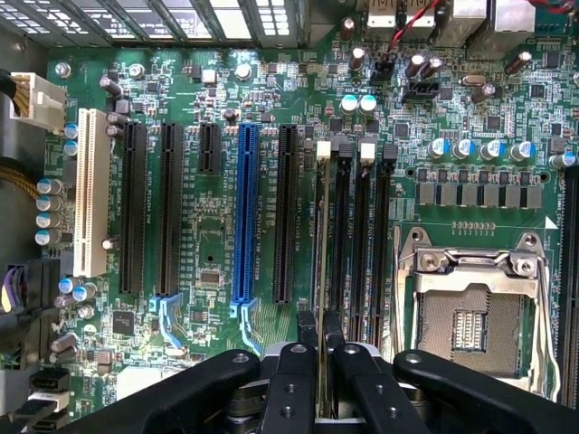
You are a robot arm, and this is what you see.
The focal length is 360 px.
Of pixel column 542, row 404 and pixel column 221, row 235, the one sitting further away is pixel column 221, row 235.
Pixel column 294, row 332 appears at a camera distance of 185 millimetres.
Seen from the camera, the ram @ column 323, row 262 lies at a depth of 179 millimetres.
